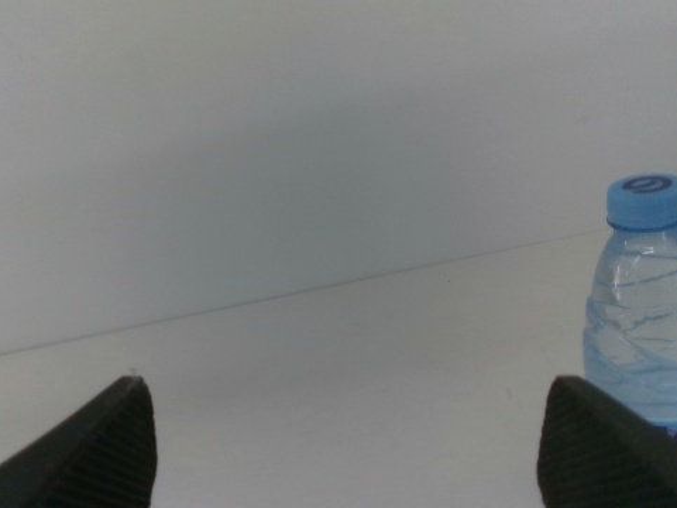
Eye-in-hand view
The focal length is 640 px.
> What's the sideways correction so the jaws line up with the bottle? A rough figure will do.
142 mm right.
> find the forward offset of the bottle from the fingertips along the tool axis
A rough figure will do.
The bottle is 150 mm ahead.
